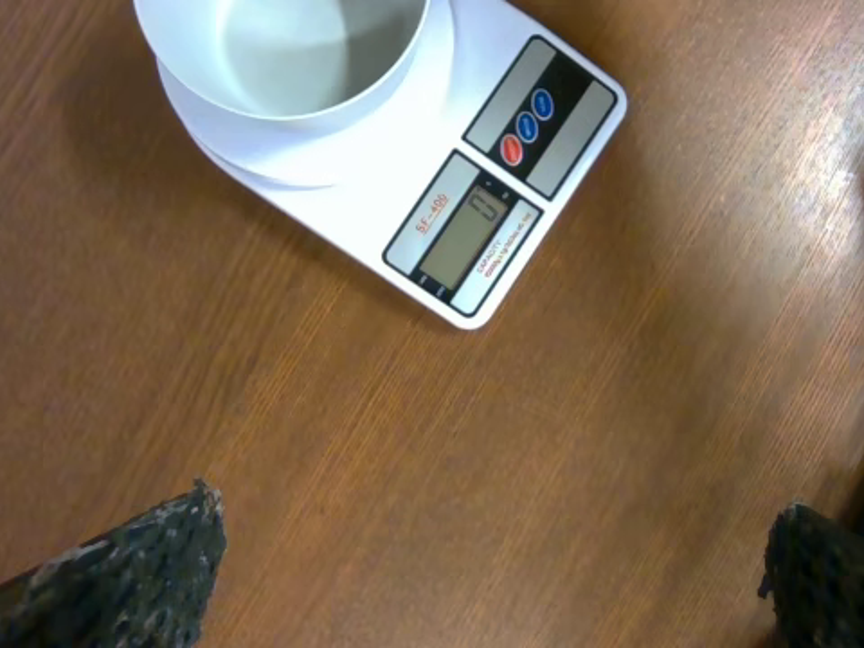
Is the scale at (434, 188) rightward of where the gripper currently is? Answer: No
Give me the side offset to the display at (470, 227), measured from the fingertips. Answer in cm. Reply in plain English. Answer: The side offset from the fingertips to the display at (470, 227) works out to 1.7 cm to the left.
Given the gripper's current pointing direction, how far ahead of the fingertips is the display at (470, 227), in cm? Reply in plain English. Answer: The gripper's remaining advance to be level with the display at (470, 227) is 21.8 cm.
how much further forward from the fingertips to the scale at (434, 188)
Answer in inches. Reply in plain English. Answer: In the pointing direction, the distance still to close between the jaws and the scale at (434, 188) is 8.8 in.
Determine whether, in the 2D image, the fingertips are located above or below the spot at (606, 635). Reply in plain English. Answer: In the 2D image, the fingertips are above the spot at (606, 635).
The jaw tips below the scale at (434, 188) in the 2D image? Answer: Yes.
